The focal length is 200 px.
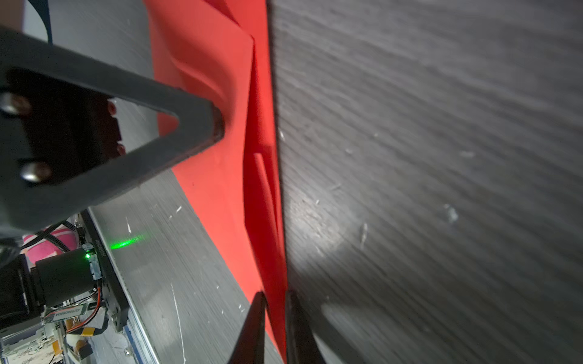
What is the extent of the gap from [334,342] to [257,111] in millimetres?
96

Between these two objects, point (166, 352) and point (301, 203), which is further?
point (166, 352)

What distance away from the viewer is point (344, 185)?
0.072 m

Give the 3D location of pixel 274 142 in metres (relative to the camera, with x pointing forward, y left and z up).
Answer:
(0.084, 0.003, 0.016)

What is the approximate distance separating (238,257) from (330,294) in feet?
0.170

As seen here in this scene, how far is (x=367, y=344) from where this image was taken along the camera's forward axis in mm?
76

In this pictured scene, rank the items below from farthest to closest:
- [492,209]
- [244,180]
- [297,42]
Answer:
[244,180] → [297,42] → [492,209]

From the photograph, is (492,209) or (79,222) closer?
(492,209)

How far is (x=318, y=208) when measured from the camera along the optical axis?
7.9 centimetres

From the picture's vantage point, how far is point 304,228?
85mm

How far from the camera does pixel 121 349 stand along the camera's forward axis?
33.0cm

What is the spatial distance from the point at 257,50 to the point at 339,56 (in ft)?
0.108

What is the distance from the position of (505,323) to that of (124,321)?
391mm

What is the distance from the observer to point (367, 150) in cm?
6.5

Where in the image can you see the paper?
(221,189)

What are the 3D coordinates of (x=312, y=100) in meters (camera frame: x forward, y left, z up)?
(0.073, -0.012, 0.028)

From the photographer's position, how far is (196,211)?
0.131 metres

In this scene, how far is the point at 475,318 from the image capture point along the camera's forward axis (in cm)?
5.6
